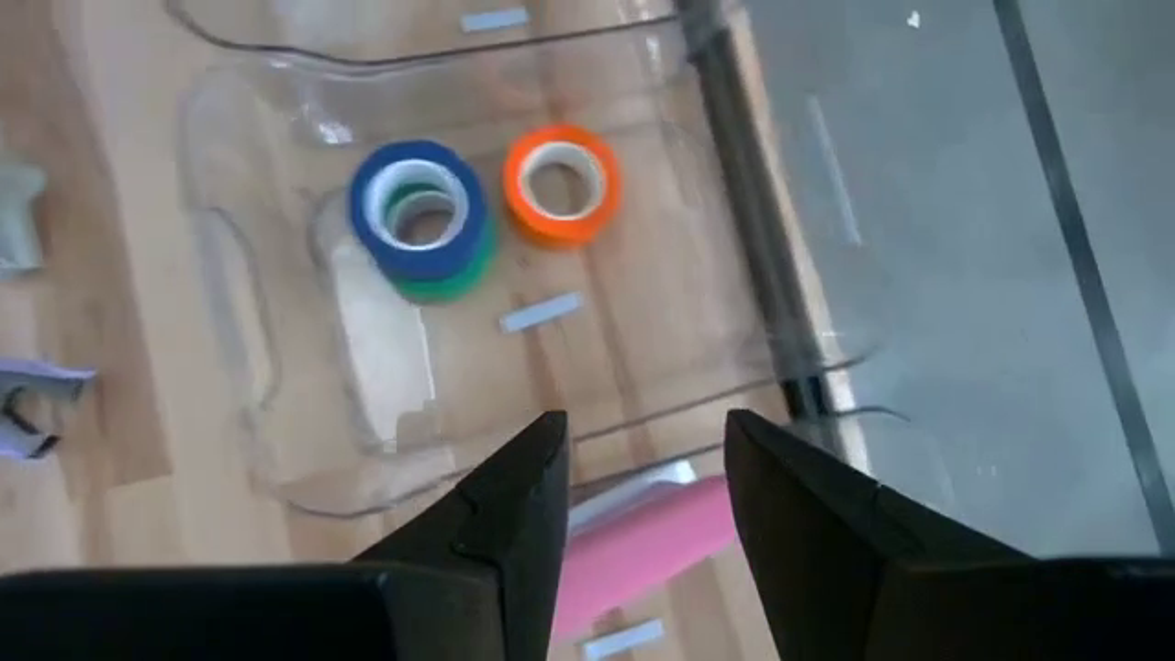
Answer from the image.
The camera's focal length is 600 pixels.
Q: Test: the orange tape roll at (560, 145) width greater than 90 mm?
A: No.
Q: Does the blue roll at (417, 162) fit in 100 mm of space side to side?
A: Yes.
